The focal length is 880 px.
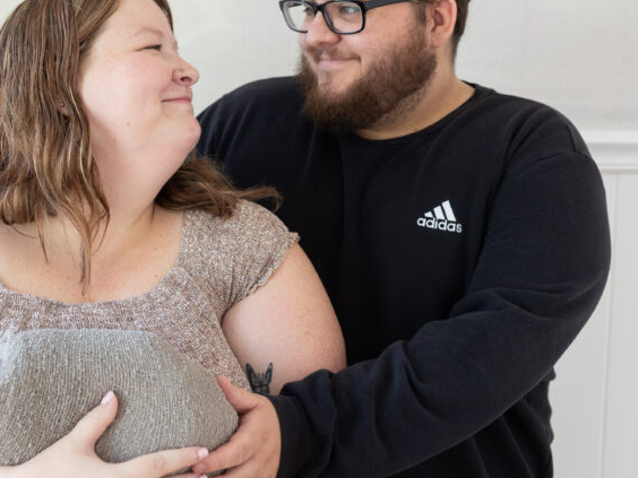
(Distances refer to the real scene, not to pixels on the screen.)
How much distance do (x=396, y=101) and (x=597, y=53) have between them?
680mm

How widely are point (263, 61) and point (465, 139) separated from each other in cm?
64

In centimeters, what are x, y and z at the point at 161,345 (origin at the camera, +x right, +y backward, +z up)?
(-22, -121, -15)

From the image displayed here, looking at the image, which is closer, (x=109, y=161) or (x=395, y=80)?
(x=109, y=161)

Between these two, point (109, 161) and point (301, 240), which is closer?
point (109, 161)

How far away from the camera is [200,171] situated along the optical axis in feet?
5.26

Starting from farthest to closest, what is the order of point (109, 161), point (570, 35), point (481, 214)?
1. point (570, 35)
2. point (481, 214)
3. point (109, 161)

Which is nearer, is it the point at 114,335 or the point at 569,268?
the point at 114,335

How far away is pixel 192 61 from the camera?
7.07 feet

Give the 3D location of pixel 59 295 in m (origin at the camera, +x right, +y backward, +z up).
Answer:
(-0.40, -1.34, -0.09)

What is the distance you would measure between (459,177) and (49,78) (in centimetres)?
79

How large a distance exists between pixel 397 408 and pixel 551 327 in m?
0.32

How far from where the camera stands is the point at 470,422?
4.79 ft

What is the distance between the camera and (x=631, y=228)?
7.32 ft

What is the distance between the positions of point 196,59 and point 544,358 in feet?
3.66

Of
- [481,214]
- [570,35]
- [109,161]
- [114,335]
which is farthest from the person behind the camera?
[570,35]

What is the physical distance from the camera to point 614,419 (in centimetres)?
230

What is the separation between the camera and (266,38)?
216 cm

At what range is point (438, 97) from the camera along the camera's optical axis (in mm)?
1864

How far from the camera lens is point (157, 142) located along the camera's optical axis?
55.7 inches

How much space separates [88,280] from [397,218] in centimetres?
64

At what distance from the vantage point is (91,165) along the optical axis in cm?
140

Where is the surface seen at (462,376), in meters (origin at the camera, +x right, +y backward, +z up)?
(0.23, -1.44, -0.22)
